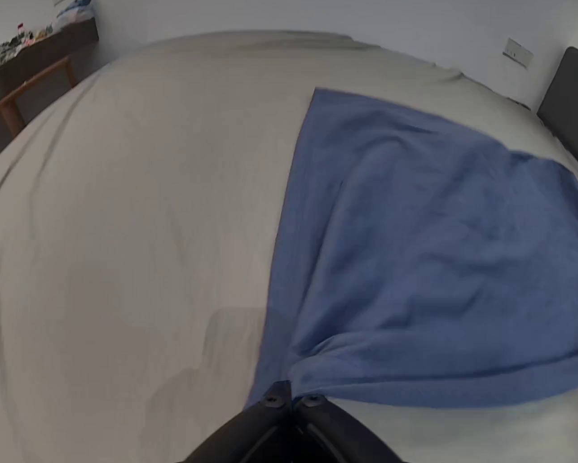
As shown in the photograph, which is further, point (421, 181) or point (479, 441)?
point (421, 181)

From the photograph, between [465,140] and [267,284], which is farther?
[465,140]

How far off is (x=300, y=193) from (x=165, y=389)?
19.6 cm

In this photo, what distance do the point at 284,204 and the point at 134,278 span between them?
14.5 cm

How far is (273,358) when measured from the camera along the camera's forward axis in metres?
0.15

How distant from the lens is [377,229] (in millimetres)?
210

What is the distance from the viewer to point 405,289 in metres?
0.18

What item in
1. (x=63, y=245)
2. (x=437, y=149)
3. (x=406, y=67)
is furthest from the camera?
(x=406, y=67)

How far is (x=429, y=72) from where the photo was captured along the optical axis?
0.65m

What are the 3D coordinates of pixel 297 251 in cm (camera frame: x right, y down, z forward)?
(0.7, 1.5, 19.9)

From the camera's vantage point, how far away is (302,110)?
354mm

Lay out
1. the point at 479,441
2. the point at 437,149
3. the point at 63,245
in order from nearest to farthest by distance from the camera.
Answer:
the point at 479,441 → the point at 63,245 → the point at 437,149

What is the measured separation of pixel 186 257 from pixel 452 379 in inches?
8.98

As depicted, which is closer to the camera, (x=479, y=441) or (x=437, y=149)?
(x=479, y=441)

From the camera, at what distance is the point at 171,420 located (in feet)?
0.40

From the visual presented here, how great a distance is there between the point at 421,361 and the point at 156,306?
19.7 cm

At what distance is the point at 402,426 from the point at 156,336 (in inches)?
7.29

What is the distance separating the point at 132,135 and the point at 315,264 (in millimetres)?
315

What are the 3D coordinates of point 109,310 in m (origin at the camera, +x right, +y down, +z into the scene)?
(-0.142, 0.057, 0.162)

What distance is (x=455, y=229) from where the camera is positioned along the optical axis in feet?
0.72

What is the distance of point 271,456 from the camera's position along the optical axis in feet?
0.20

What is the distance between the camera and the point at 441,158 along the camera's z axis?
0.904ft

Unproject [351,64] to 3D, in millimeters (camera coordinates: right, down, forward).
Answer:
(153, -421, 547)
